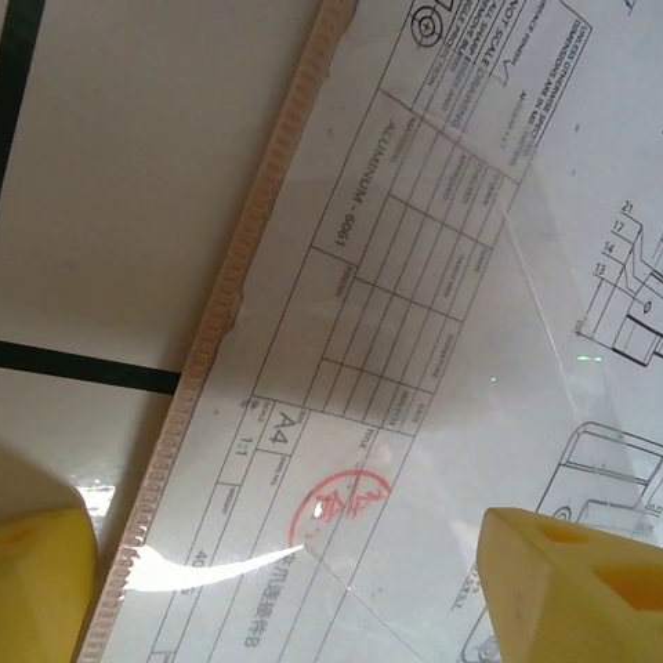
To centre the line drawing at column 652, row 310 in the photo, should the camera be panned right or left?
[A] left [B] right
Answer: B
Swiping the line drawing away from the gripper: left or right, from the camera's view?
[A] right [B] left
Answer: A
